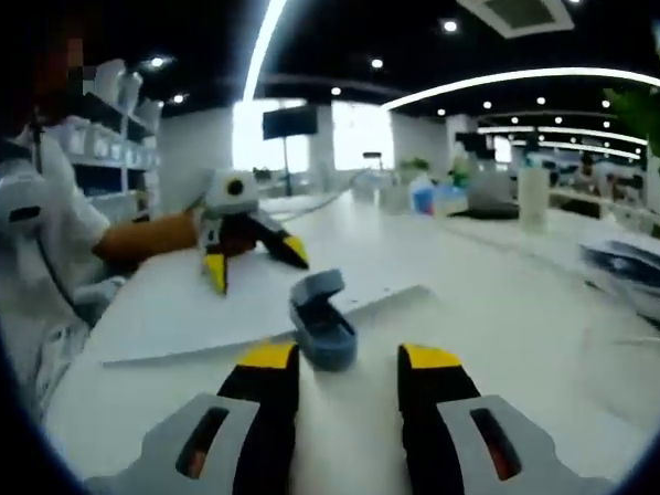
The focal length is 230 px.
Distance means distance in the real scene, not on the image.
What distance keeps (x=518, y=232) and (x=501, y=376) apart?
0.376 m

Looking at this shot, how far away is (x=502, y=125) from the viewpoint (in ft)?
12.953

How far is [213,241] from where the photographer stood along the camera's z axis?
255mm

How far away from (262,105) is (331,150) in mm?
1747

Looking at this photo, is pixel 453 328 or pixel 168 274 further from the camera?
pixel 168 274

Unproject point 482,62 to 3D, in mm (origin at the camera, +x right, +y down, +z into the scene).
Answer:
(2387, -2944, 2231)

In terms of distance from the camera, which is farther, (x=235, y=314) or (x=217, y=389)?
(x=235, y=314)

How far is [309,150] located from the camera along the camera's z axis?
441.6 centimetres

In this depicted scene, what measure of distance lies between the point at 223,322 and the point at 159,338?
0.061 m

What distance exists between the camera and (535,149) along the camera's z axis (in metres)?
2.775

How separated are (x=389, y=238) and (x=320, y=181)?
14.492ft

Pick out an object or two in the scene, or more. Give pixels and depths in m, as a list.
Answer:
- punch (322, 319): 0.128 m

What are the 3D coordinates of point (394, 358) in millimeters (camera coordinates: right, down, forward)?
(38, 67, 127)

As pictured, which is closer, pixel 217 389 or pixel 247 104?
pixel 217 389

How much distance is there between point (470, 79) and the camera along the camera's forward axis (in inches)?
104.30

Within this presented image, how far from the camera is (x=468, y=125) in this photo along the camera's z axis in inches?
172.72

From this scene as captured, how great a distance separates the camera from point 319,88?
156.81 inches

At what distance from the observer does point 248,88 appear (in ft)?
10.701
